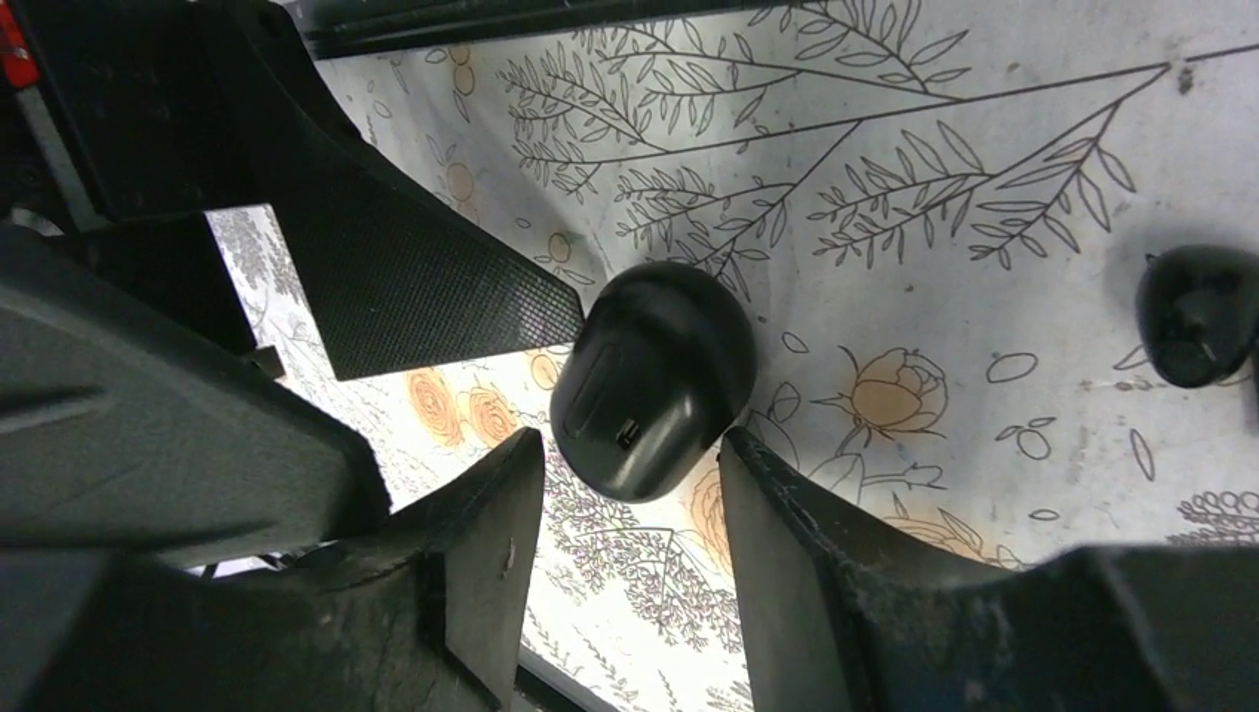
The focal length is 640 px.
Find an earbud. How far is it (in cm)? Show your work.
Position in the image: (1200, 282)
Edge pixels: (1198, 246), (1198, 386)
Size in the image = 386 − 246 = 140 px
Physical size ≈ 1.7 cm
Depth = focal length × physical size / size in the image = 640 × 1.7 / 140 = 7.8 cm
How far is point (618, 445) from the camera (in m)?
0.142
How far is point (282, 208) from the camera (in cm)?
16.3
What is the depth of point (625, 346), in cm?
13.6
